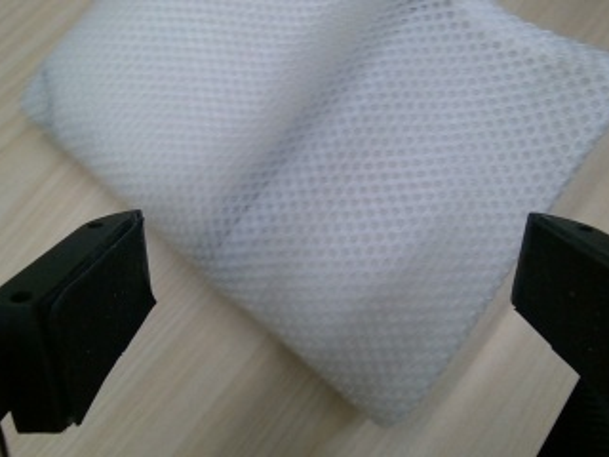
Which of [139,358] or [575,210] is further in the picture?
[575,210]

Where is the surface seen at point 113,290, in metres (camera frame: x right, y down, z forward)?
(-0.038, 0.012, 0.081)

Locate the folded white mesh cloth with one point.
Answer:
(326, 179)

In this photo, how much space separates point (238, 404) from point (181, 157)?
0.098 m

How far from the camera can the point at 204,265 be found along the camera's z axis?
6.16 inches

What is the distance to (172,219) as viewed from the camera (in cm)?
15.9

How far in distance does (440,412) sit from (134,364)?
0.119m

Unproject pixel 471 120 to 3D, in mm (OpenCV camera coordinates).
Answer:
(67, -43, 166)

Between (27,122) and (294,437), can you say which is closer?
(294,437)

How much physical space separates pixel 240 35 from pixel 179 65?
2.9 centimetres

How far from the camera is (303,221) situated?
153 mm

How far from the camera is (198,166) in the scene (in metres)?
0.160

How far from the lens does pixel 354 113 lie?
16.6 cm

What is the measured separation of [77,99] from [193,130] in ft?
0.178

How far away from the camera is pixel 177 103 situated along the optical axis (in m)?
0.167

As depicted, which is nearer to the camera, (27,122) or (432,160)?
(432,160)

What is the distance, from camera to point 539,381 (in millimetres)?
162

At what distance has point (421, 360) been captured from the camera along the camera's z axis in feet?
0.469
